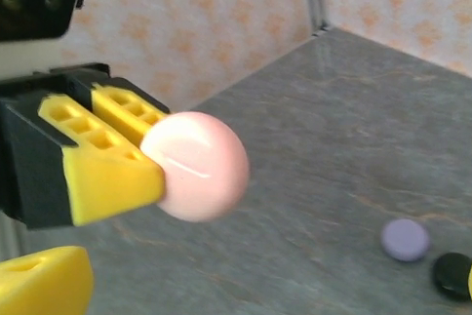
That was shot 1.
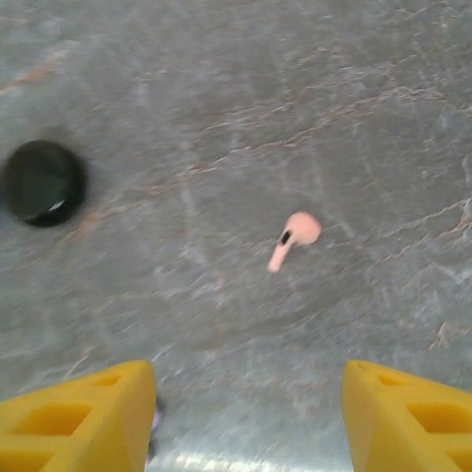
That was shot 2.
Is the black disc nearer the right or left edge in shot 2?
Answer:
left
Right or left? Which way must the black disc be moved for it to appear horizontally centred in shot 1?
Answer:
left
